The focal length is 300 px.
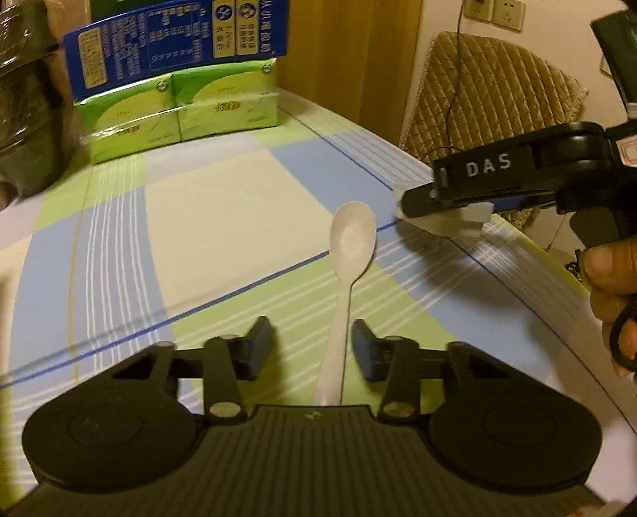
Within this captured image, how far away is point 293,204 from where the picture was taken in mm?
254

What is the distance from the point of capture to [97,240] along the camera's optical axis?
209 mm

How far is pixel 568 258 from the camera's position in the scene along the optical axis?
1.409ft

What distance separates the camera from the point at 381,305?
18.5 cm

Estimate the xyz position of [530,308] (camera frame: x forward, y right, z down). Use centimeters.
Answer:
(18.3, 17.0, 4.4)

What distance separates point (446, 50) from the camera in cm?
56.0

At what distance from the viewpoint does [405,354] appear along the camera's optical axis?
0.09 m

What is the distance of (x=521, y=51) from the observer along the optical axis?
41.8 centimetres

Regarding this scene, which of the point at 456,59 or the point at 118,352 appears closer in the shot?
the point at 118,352

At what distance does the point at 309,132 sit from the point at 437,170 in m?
0.28

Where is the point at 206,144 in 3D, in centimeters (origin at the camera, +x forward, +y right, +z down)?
(33.6, -13.2, -13.5)

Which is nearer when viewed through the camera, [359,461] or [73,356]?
[359,461]

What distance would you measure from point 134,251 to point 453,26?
34.20 inches

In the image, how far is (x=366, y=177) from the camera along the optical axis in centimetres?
29.5

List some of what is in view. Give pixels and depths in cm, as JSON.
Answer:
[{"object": "night light", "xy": [458, 218], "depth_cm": 17.9}, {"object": "blue carton", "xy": [174, 44], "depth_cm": 25.3}, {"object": "checked tablecloth", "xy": [207, 222], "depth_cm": 23.2}, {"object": "pale plastic spoon", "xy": [350, 255], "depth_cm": 21.0}]

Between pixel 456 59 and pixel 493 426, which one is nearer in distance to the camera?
pixel 493 426

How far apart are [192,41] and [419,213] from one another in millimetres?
314
